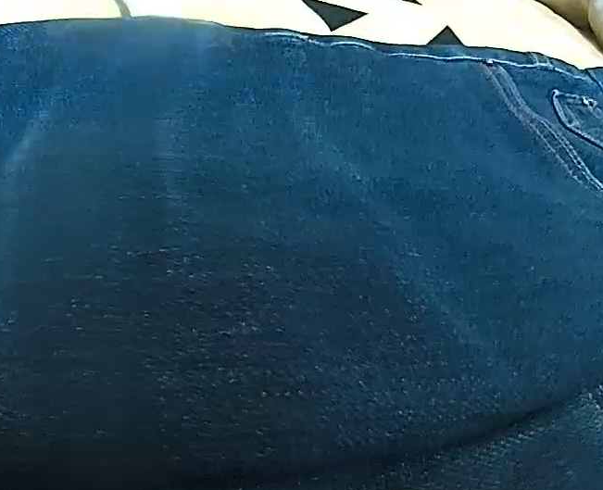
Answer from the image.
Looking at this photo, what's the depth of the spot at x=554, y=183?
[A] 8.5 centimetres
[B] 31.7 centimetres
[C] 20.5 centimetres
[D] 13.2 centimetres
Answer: C
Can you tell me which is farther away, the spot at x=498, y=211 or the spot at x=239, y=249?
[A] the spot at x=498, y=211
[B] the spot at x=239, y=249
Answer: A
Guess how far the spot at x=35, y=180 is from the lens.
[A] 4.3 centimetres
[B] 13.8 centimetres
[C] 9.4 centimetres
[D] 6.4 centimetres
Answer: B
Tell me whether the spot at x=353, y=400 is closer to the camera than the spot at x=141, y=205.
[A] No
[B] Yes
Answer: B
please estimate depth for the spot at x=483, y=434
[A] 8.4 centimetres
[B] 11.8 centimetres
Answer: B
